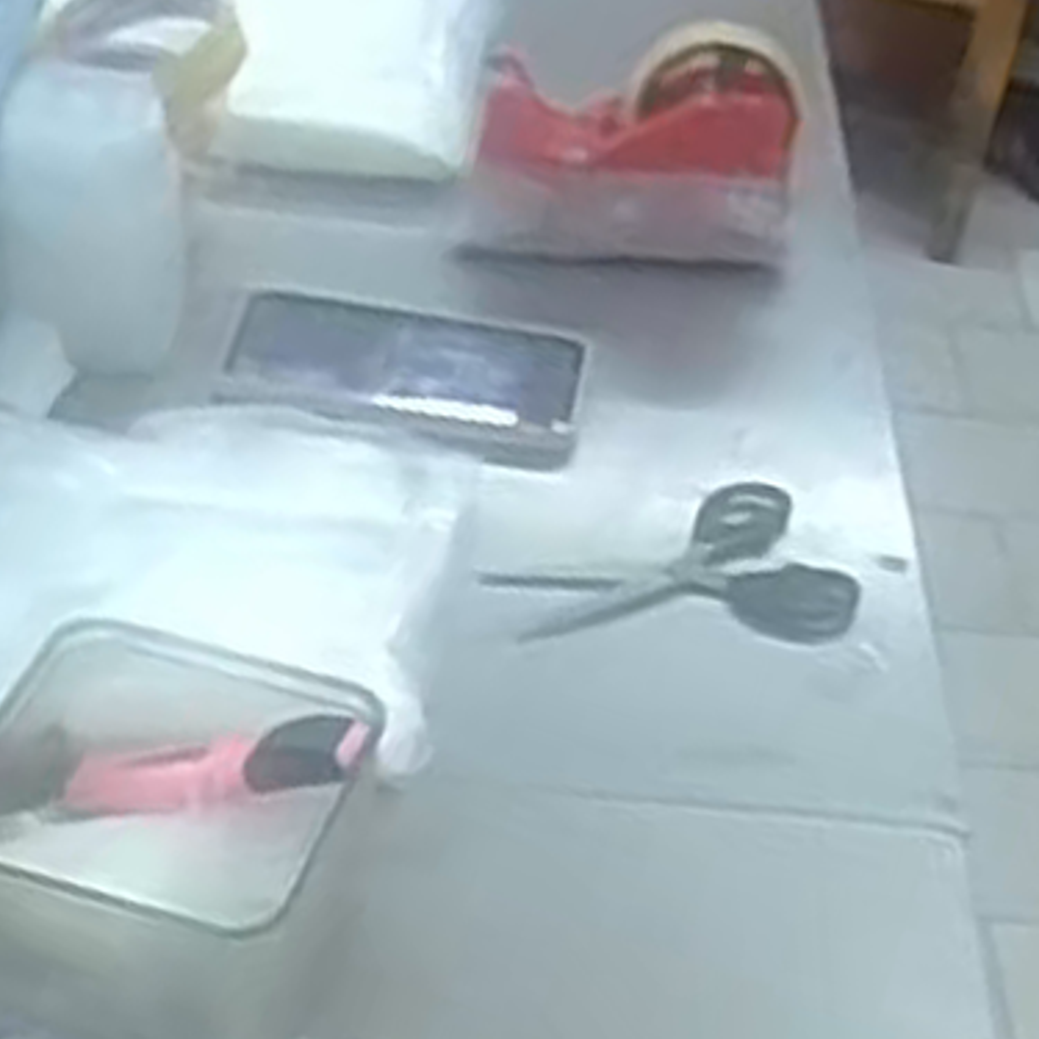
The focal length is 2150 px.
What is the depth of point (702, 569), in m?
0.879
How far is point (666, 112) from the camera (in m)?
1.024
